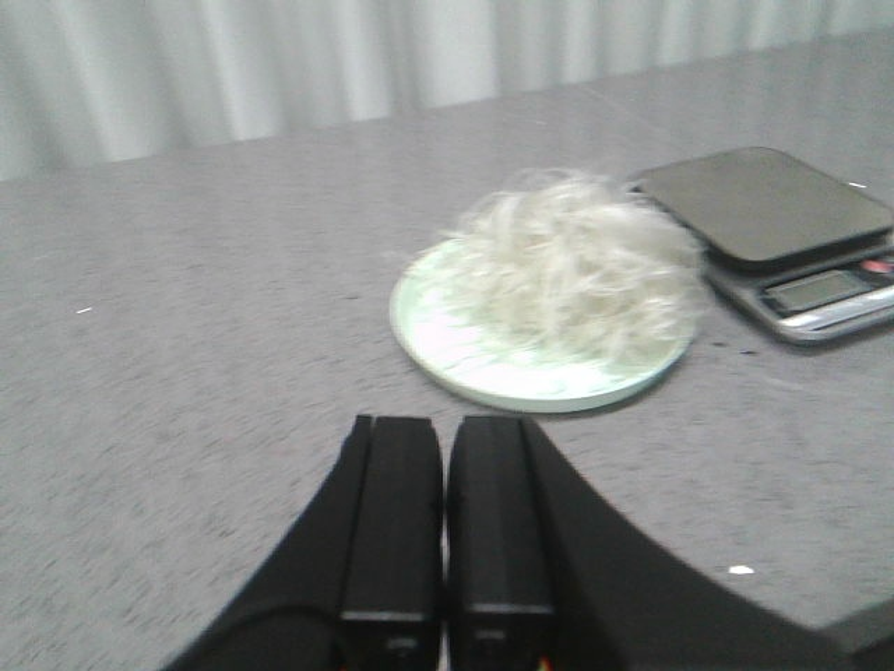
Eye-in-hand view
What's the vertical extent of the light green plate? Roughly 2.1 centimetres
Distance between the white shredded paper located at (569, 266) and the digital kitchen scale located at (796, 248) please Roughly 16.3 centimetres
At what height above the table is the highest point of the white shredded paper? Roughly 9.0 centimetres
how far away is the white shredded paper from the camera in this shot Roughly 38.3 centimetres
